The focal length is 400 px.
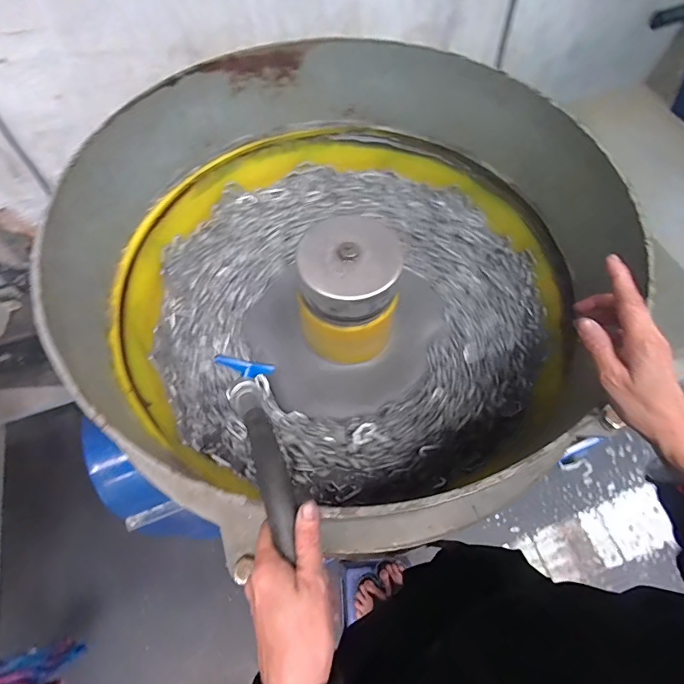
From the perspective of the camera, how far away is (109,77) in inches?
47.94

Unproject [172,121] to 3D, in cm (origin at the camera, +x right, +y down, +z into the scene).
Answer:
(-26.6, -34.5, 62.6)

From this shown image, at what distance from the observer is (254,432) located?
0.359 meters

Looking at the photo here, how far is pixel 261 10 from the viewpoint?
121.2 centimetres

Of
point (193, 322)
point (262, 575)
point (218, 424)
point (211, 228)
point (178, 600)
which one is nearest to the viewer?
point (262, 575)

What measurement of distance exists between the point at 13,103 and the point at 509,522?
2118 mm

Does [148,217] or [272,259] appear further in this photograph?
[272,259]

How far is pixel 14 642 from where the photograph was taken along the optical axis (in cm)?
117.9

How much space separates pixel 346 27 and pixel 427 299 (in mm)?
1100

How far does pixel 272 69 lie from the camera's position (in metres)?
0.664

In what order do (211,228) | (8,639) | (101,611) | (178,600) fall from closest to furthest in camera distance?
1. (211,228)
2. (8,639)
3. (101,611)
4. (178,600)

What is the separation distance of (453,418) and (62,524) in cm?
154.6

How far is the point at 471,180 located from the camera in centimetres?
76.0

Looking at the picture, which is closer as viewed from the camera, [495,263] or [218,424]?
[218,424]

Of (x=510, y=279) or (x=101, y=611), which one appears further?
(x=101, y=611)

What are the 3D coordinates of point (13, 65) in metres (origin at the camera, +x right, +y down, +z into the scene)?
(-0.915, -0.772, 1.113)

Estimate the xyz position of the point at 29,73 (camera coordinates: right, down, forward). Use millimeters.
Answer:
(-893, -765, 1140)

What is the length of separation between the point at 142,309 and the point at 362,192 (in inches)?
19.18

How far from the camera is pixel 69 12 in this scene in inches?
42.33

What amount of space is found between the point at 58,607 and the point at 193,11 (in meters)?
1.941

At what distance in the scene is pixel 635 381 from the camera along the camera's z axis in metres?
0.322

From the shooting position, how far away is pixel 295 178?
2.759ft

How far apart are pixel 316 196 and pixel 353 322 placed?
359mm
